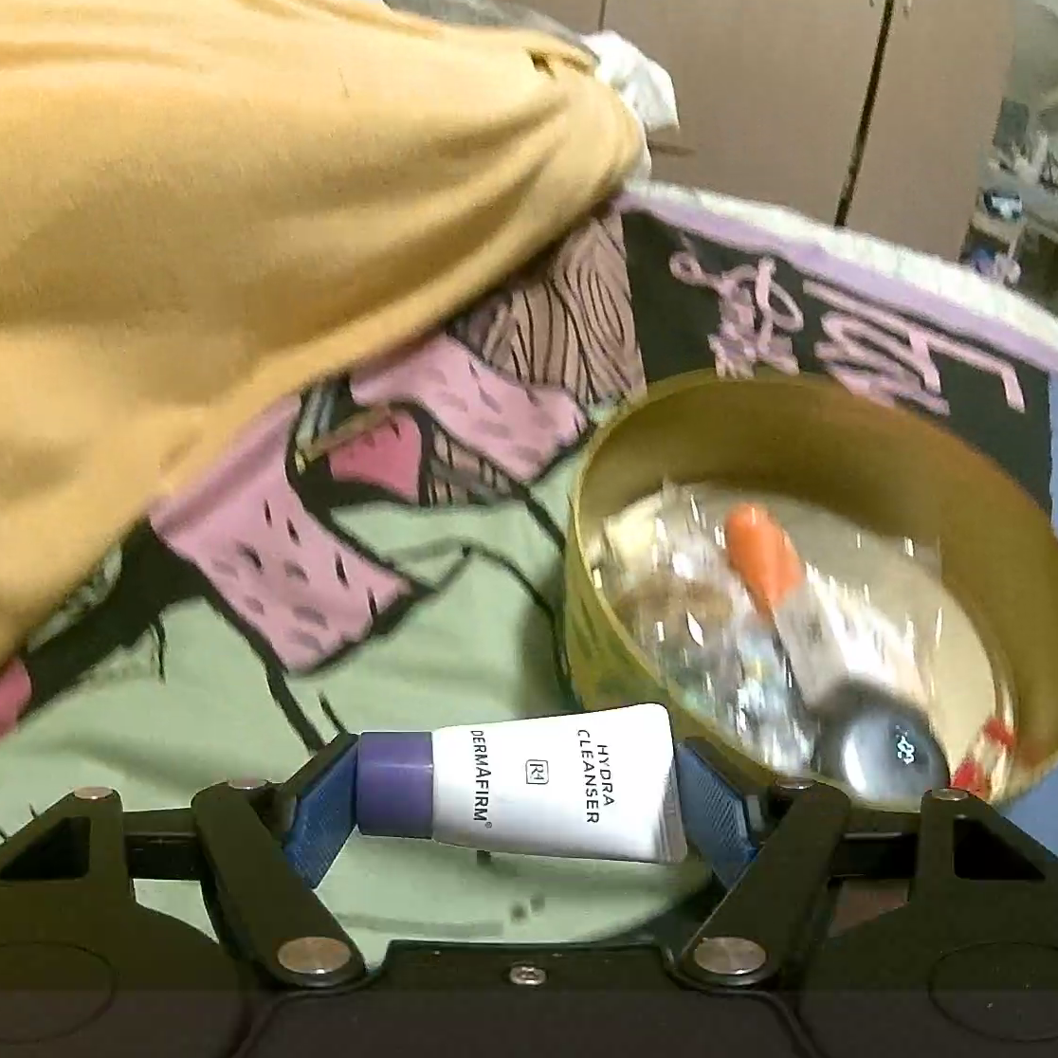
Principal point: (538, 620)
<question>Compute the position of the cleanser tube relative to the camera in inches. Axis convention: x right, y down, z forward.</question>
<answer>0.0, 1.6, 5.1</answer>
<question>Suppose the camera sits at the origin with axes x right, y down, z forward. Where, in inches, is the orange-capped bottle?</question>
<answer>4.8, -0.5, 14.0</answer>
